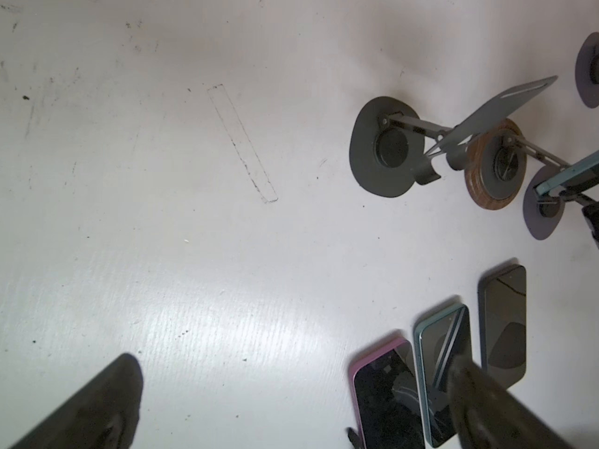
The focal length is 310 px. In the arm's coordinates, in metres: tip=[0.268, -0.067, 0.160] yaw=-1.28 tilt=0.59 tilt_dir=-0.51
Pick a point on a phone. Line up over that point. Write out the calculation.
Phone: at (382, 371)
Where the gripper would land: (207, 256)
Gap right in the picture ≈ 0.158 m
Gap up in the picture ≈ -0.119 m
Picture right, in the arm's axes = (cos(yaw), sin(yaw)) = (cos(-1.28), sin(-1.28)) = (0.287, -0.958)
Picture up, in the arm's axes = (-sin(yaw), cos(yaw)) = (0.958, 0.287)
Move = gap right × picture right + gap up × picture up = 0.158 × (0.287, -0.958) + (-0.119) × (0.958, 0.287) = (-0.069, -0.186) m
New position = tip + move = (0.268, -0.067) + (-0.069, -0.186) = (0.199, -0.253) m
Length of the move = √((-0.069)² + (-0.186)²) = 0.198 m
Lined up already (within 0.02 m)? 0.198 ≥ 0.02, so no
